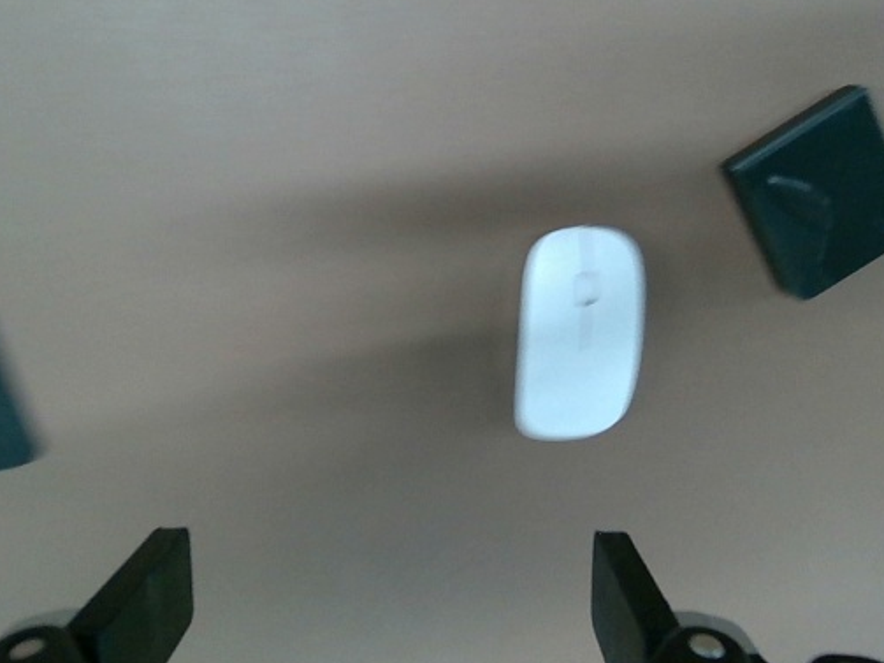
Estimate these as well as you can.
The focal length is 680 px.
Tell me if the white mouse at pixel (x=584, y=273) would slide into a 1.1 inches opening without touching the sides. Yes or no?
no
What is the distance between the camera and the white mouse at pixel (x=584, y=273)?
roughly 33.0 centimeters
